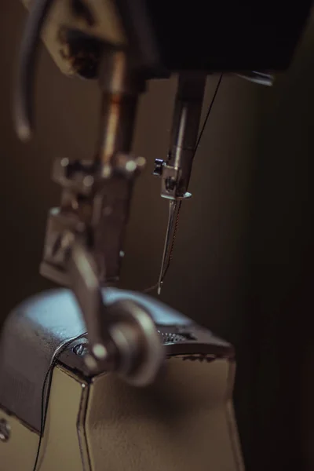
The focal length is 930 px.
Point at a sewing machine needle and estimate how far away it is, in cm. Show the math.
Position in the image: (168, 241)
Endpoints: (158, 294), (175, 199)
Size in the image = sqrt((175 - 158)^2 + (294 - 199)^2) = 97 px
Actual size: about 2.7 cm
Depth = focal length * actual size / size in the image = 930 * 2.7 / 97 = 25.9 cm
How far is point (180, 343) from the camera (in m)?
0.27
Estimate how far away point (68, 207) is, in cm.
21.1
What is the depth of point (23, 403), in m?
0.27
